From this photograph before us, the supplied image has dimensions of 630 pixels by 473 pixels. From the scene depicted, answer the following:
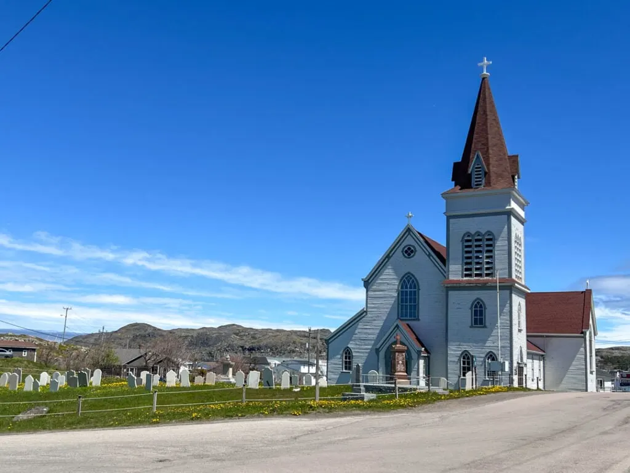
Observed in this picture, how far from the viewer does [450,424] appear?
18.3 meters

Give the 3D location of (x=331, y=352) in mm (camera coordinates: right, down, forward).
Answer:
(1240, 8502, 46375)

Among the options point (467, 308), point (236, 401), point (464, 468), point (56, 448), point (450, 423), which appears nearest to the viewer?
point (464, 468)

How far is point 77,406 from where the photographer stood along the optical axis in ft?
80.1

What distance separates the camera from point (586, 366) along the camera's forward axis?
47.5 meters

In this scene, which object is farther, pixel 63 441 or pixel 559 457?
pixel 63 441

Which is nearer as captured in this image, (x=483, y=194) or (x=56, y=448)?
(x=56, y=448)

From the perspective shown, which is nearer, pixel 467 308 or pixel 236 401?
pixel 236 401

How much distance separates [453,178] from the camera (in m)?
45.5

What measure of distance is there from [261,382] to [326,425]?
3265 cm

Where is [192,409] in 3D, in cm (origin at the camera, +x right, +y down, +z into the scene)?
(-451, 634, 2325)

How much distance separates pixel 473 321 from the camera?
138ft

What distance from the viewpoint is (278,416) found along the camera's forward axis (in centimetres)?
2095

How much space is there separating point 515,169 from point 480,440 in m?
32.8

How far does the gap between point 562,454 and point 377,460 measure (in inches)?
151

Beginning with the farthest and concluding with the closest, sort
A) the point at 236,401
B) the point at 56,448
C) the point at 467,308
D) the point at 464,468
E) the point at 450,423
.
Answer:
the point at 467,308 → the point at 236,401 → the point at 450,423 → the point at 56,448 → the point at 464,468

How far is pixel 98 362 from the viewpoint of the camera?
71.1 m

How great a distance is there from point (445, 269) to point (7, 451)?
33036 mm

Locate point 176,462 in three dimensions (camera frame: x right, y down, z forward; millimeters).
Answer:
(-2812, 4570, 12820)

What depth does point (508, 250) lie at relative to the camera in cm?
4209

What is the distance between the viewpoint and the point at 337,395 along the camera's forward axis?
31.3 m

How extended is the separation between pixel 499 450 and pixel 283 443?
4.98 meters

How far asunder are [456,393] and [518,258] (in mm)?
18512
